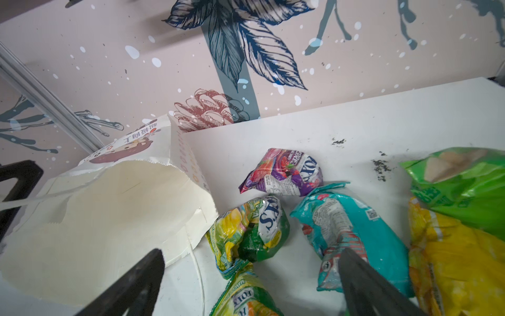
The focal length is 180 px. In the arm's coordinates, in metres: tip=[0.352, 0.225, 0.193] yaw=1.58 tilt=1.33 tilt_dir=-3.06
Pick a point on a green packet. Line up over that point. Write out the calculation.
Green packet: pixel (458, 182)
Spot straight below the gripper: below the image
Error right in the image: about 0.181 m
Error up in the image: about 0.074 m
Image right, in the arm's axes = (cos(yaw), sin(yaw)) = (cos(1.58), sin(1.58)) = (-0.009, 1.000)
Image up, in the arm's axes = (-sin(yaw), cos(yaw)) = (-1.000, -0.009)
Move = error right * image right + error up * image up = 0.181 * (-0.009, 1.000) + 0.074 * (-1.000, -0.009) = (-0.076, 0.180) m
Target = tip + move = (0.352, 0.225) + (-0.076, 0.180) = (0.276, 0.405) m
Length of the move = sqrt((-0.076)^2 + 0.180^2) = 0.195 m
Lined up to begin with (within 0.02 m)? 0.195 >= 0.02, so no
